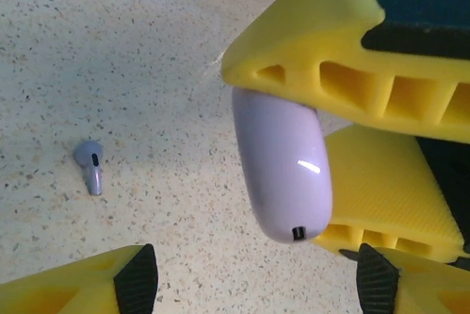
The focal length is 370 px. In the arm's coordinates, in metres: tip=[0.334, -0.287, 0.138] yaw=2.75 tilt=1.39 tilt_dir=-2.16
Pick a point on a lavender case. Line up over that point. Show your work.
Lavender case: pixel (283, 165)
Going straight down, the gripper lands at: (257, 266)
Gap right in the picture ~ -0.016 m (measured in the arm's xy plane; from this camera angle, the point appears right of the landing spot)
Gap up in the picture ~ 0.010 m
Picture right, in the arm's axes = (cos(yaw), sin(yaw)) = (cos(2.75), sin(2.75)) = (-0.924, 0.382)
Picture up, in the arm's axes = (-sin(yaw), cos(yaw)) = (-0.382, -0.924)
Move = gap right * picture right + gap up * picture up = -0.016 * (-0.924, 0.382) + 0.010 * (-0.382, -0.924) = (0.011, -0.015) m
New position = tip + move = (0.334, -0.287) + (0.011, -0.015) = (0.345, -0.302) m
Length of the move = sqrt(0.011**2 + (-0.015)**2) = 0.019 m
Lined up before the move (within 0.02 m)? 0.019 < 0.02, so yes
